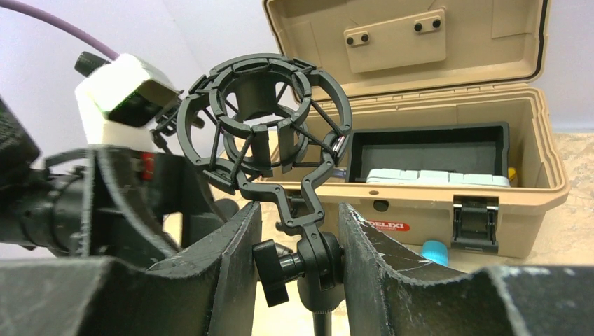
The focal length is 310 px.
The distance between the camera and the surface at (438, 108) comes out to 54.4 cm.
From the lens, the surface at (574, 67) is about 55.0 cm away.
Of the surface at (145, 103) and the surface at (459, 61), the lower depth value goes to the surface at (145, 103).
From where the picture was taken, the surface at (574, 217) is about 48.4 cm away.
